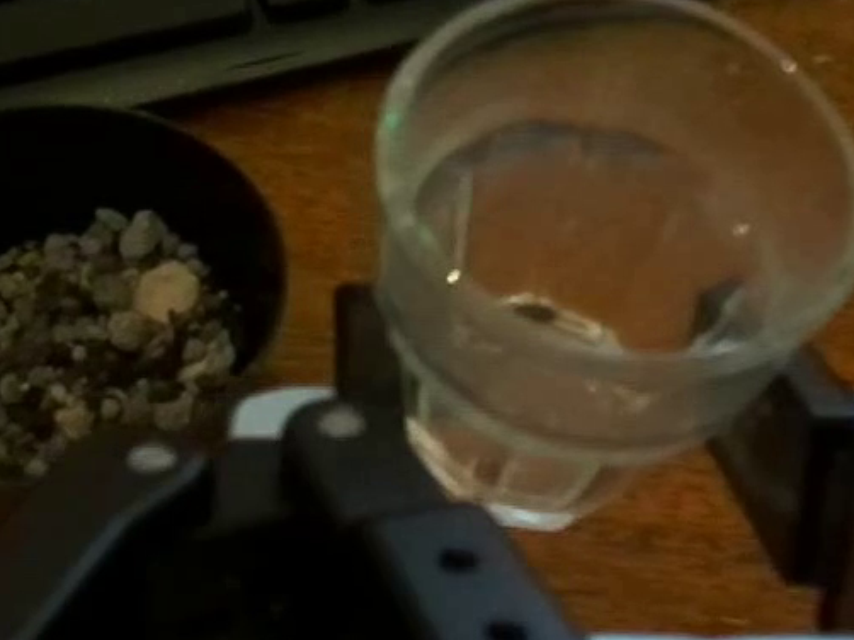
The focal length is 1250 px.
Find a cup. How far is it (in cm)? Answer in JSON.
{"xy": [623, 181], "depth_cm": 16.7}
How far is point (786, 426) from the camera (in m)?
0.139
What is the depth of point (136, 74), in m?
0.289
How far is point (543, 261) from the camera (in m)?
0.180
